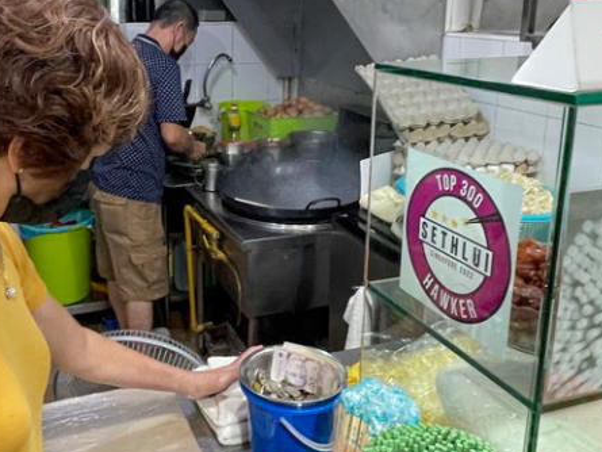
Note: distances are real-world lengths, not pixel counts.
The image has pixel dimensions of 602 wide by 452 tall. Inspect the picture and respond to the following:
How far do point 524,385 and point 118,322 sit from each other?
2.80 meters

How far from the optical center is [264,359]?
1.08 metres

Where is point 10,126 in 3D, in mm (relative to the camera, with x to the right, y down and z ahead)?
(-335, -113, 665)

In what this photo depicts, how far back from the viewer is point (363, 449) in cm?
81

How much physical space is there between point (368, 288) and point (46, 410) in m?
0.66

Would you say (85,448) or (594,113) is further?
(85,448)

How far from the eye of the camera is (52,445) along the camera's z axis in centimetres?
107

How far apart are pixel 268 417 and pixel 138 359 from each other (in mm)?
304

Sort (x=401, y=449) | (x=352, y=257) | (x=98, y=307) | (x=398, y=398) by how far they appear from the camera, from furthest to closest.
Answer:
1. (x=98, y=307)
2. (x=352, y=257)
3. (x=398, y=398)
4. (x=401, y=449)

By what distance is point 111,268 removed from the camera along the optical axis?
2878 millimetres

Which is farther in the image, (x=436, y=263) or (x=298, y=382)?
(x=298, y=382)

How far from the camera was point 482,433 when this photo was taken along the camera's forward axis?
79cm

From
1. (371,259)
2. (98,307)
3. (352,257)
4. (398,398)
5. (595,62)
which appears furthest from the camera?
(98,307)

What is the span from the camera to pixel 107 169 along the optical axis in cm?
267

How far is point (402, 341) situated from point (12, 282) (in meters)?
0.57

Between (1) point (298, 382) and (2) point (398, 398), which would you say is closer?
(2) point (398, 398)

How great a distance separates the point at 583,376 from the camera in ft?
2.30

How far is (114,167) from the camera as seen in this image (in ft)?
8.73

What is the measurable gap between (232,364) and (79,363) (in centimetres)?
28

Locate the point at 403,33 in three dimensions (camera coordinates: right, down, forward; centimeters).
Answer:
(39, -76, 246)

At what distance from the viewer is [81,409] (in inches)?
45.9

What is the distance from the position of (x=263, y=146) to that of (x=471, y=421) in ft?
7.36

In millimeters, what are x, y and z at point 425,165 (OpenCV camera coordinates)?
(138, -73, 755)
